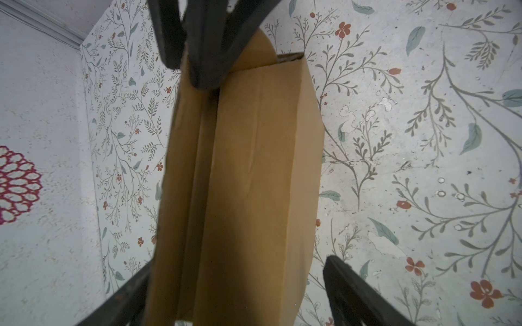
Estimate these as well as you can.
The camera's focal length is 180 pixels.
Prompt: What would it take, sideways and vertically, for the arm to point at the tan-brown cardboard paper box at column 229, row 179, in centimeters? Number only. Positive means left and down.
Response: 1.0, -3.7

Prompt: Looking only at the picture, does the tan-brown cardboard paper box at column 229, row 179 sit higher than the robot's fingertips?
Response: yes

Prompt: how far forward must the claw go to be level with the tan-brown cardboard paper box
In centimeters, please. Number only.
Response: 1.8

